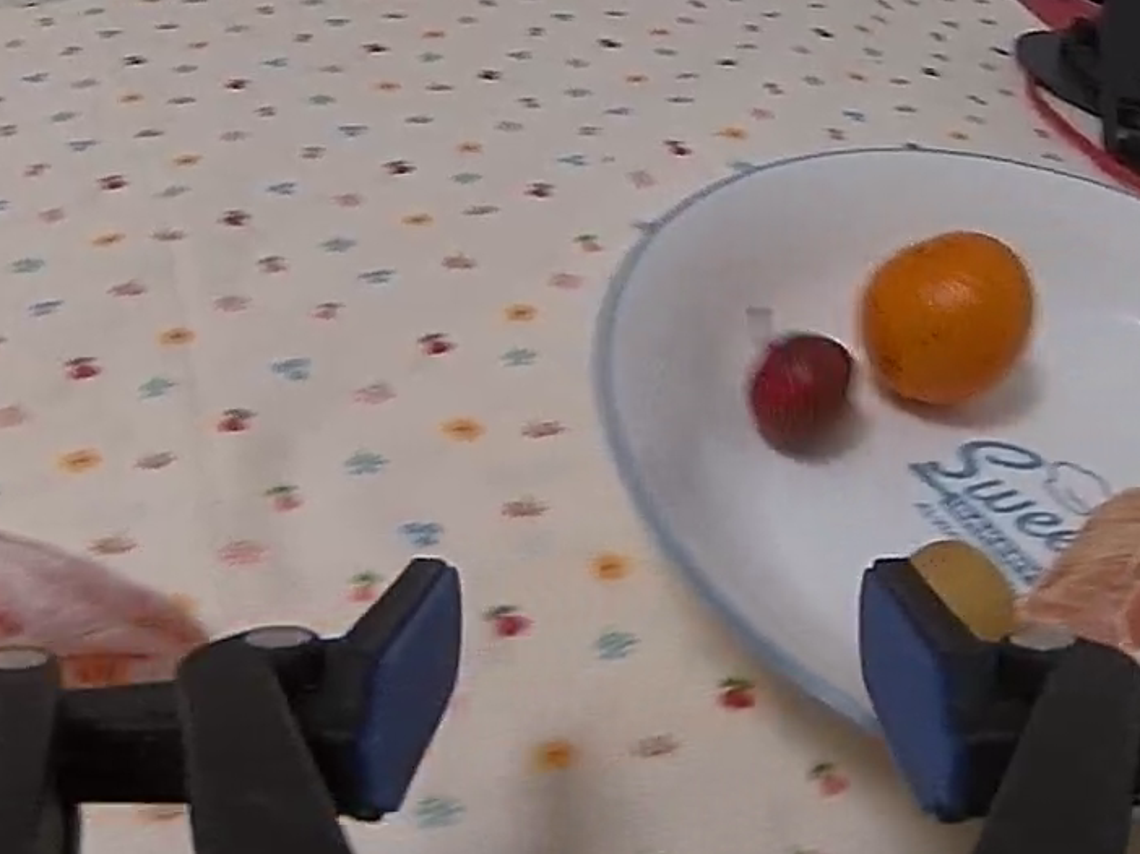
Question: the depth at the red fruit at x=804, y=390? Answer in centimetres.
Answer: 26.1 centimetres.

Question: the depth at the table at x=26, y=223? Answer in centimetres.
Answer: 31.1 centimetres.

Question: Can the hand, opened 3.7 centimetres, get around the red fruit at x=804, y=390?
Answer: Yes.

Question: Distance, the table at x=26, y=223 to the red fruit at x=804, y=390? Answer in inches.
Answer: 8.8 inches.

